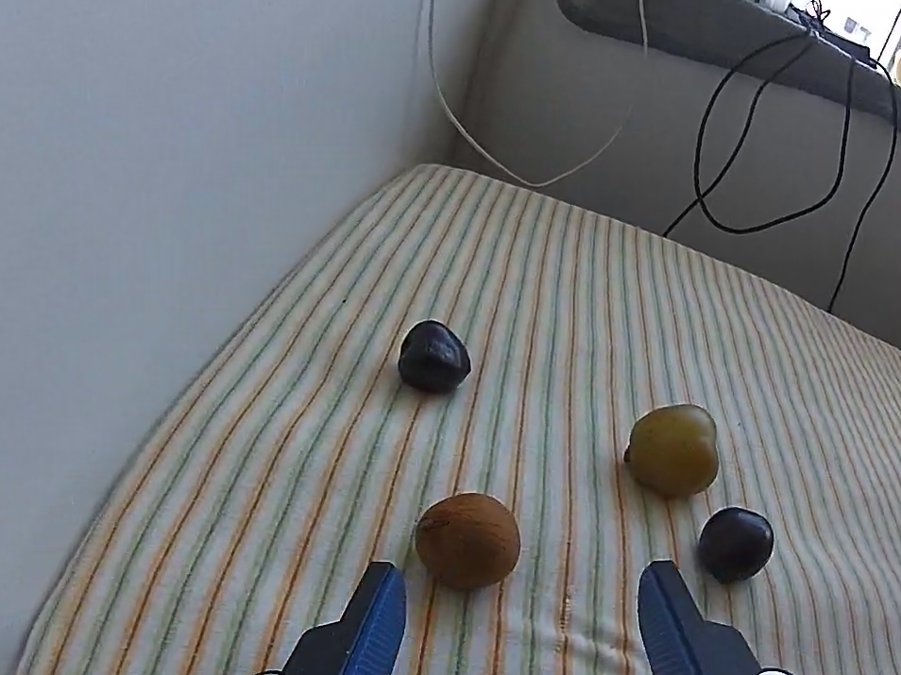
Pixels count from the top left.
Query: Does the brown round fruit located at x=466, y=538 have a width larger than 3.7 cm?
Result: No.
